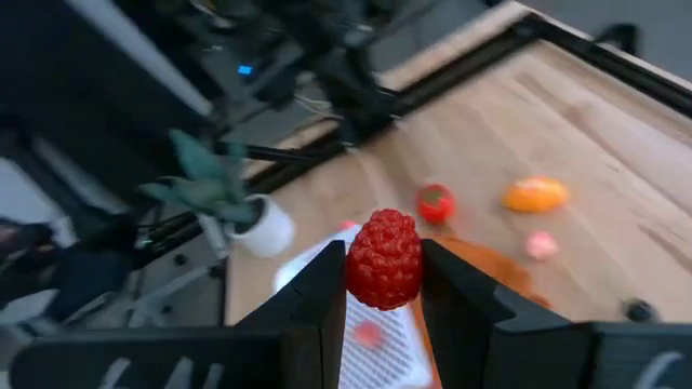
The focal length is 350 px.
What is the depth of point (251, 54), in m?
1.108
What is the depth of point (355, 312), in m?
0.474
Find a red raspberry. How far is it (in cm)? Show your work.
Position in the image: (383, 258)
Endpoints: (383, 210), (383, 309)
Span in the image = 309 - 210 = 99 px
Real span: about 2.8 cm
Distance = focal length * real span / span in the image = 350 * 2.8 / 99 = 9.9 cm
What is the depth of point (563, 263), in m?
0.402
